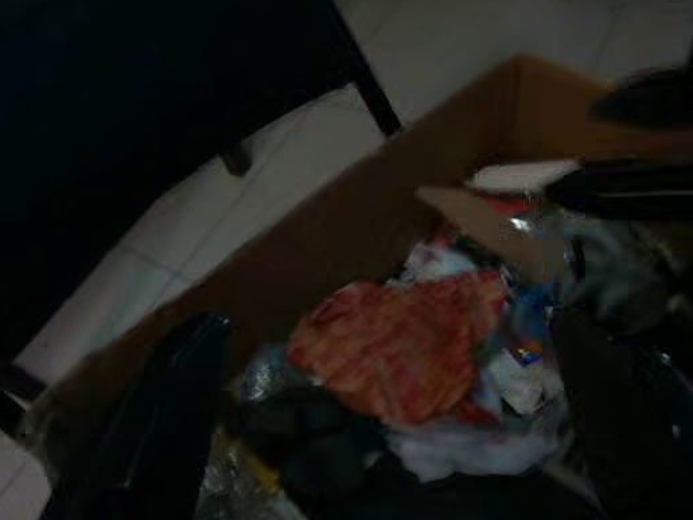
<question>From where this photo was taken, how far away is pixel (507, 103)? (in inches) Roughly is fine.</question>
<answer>19 in, roughly.</answer>
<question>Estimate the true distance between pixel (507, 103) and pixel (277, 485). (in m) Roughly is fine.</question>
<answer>Straight line: 0.36 m.</answer>
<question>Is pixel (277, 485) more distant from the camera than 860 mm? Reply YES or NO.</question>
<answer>NO</answer>
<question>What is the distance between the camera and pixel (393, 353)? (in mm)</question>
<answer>It's 359 mm away.</answer>
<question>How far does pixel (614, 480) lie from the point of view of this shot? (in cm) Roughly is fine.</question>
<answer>9 cm from the camera.</answer>
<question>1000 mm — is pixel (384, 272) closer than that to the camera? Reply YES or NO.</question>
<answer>YES</answer>
